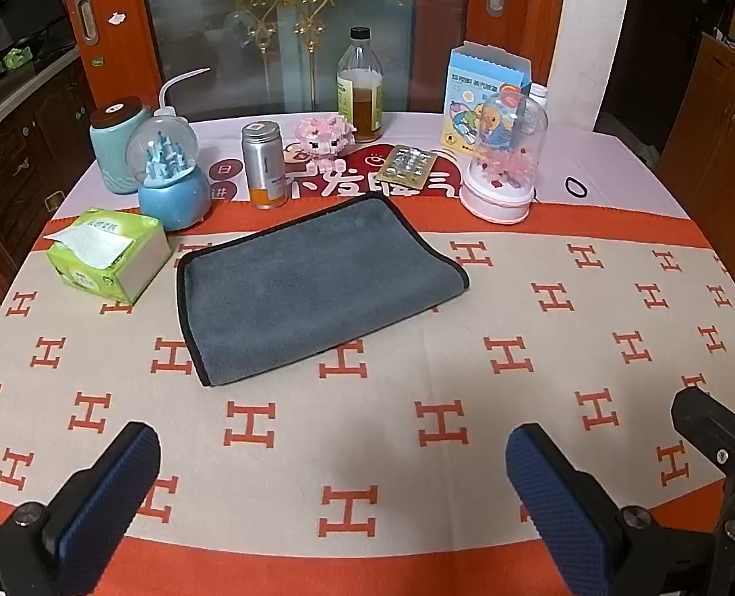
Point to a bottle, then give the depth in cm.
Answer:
[362, 85], 59.1 cm

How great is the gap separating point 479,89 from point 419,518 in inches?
23.04

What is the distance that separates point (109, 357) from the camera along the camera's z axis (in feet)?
1.254

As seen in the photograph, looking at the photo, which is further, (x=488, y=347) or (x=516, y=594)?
(x=488, y=347)

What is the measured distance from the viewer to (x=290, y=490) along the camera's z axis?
12.40 inches

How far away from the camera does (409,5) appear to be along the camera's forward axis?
2.120 feet

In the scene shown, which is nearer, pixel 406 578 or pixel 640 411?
pixel 406 578

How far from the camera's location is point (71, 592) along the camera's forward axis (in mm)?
51

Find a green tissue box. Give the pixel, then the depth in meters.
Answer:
(104, 253), 0.395 meters

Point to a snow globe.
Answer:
(170, 176)

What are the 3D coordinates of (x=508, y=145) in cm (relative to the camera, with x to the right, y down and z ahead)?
(18.1, -19.3, 48.1)

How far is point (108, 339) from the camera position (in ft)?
1.304

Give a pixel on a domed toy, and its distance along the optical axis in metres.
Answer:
(502, 156), 0.494 metres

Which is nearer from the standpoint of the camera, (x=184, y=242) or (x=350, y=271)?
(x=350, y=271)

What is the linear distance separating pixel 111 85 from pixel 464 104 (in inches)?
27.58

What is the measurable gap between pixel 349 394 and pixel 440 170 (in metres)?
0.406

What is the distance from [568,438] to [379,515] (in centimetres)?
19.6

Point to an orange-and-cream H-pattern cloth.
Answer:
(398, 392)

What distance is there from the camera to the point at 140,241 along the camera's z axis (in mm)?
418

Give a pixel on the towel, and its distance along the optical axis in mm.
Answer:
(311, 284), 443 mm

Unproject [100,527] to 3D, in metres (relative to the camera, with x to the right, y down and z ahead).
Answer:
(-0.059, 0.052, 0.069)

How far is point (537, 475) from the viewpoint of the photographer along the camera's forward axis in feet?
0.316

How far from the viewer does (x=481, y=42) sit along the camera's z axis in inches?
26.79
